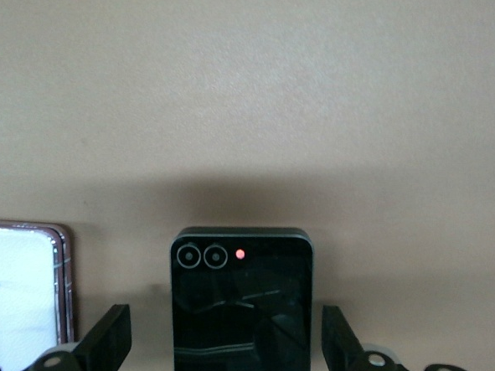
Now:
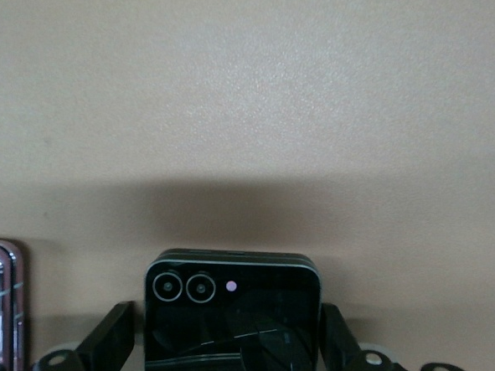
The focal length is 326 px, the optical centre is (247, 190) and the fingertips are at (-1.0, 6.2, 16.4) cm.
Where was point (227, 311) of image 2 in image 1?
[237, 275]
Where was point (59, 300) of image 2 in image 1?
[99, 272]
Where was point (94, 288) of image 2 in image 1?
[127, 261]
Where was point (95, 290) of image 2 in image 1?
[128, 263]
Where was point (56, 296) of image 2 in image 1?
[96, 268]
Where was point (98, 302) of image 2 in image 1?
[131, 273]
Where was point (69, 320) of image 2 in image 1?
[108, 289]
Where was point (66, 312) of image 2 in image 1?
[105, 282]
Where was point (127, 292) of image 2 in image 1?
[155, 264]
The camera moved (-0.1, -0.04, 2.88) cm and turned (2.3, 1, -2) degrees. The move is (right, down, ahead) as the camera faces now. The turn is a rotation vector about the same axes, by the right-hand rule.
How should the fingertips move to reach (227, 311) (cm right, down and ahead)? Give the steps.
Match in image 1: (237, 275)
Lens distortion: small
Without the rotation = (237, 275) rotated by (-2.3, -1, 2) degrees = (228, 289)
Parallax in y = 289 - 311 = -22 px
Pixels from centre = 289 - 190 = 99 px
Depth = (focal length * move down - pixels from centre * move ahead) / parallax = (326 * (-0.04) - 99 * 2.88) / (-22) = (-13.04 - 285.12) / (-22) = -298.16 / (-22) = 13.6 cm
Right of the camera = (x - centre x) * depth / focal length = (227 - 247) * 13.6 / 326 = -0.8 cm
Down from the camera = (y - centre y) * depth / focal length = (311 - 190) * 13.6 / 326 = 5.0 cm
From the fingertips = (right, down, depth) - fingertips = (-0.8, 5.0, 13.6) - (-1.0, 6.2, 16.4) = (0.2, -1.2, -2.8) cm
Between the fingers? maybe
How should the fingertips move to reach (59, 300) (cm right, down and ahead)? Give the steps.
Match in image 1: (99, 272)
Lens distortion: small
Without the rotation = (99, 272) rotated by (-2.3, -1, 2) degrees = (87, 281)
Parallax in x = 87 - 59 = 28 px
Pixels from centre = 87 - 247 = -160 px
Depth = (focal length * move right - pixels from centre * move ahead) / parallax = (326 * (-0.1) - (-160) * 2.88) / 28 = (-32.6 - (-460.8)) / 28 = 428.2 / 28 = 15.3 cm
Right of the camera = (x - centre x) * depth / focal length = (59 - 247) * 15.3 / 326 = -8.8 cm
Down from the camera = (y - centre y) * depth / focal length = (300 - 190) * 15.3 / 326 = 5.2 cm
From the fingertips = (right, down, depth) - fingertips = (-8.8, 5.2, 15.3) - (-1.0, 6.2, 16.4) = (-7.8, -1.0, -1.1) cm
Between the fingers? no
